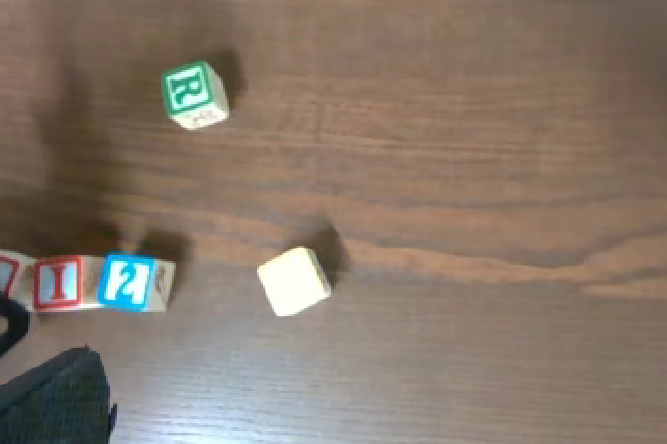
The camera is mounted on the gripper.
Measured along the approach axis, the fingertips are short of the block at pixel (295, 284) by 0.216 meters.
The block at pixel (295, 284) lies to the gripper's left.
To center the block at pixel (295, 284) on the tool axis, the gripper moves 0.059 meters to the left and 0.132 meters down.
